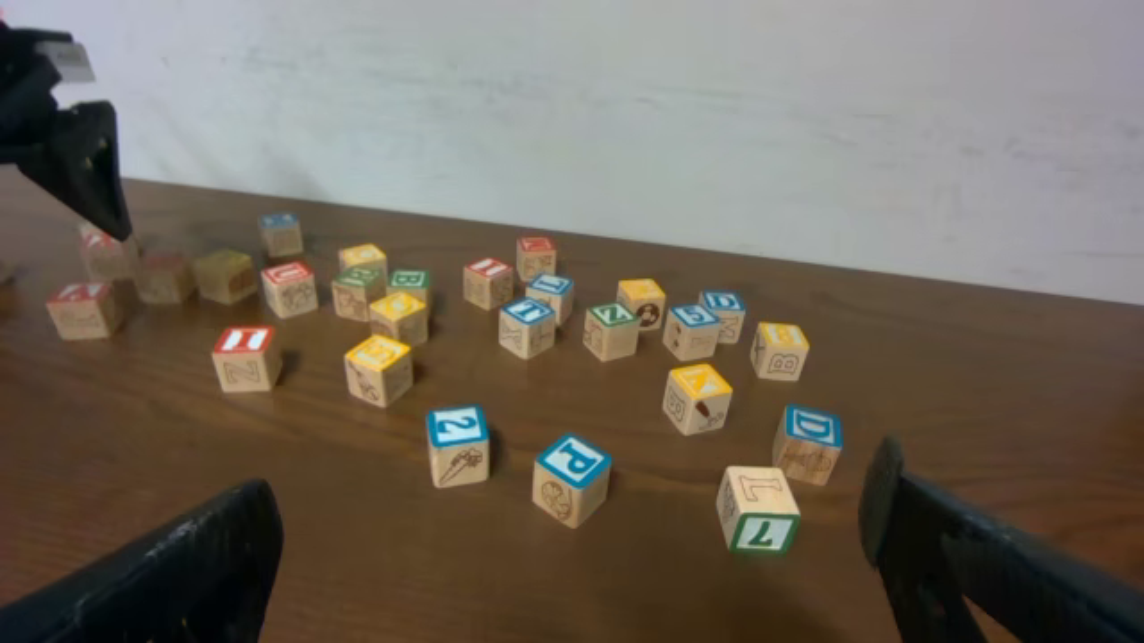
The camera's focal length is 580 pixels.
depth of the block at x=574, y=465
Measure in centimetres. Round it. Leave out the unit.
29
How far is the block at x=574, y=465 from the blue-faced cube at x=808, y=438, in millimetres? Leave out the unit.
136
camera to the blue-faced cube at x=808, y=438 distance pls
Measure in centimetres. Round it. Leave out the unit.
32
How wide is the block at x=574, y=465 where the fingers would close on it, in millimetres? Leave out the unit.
42
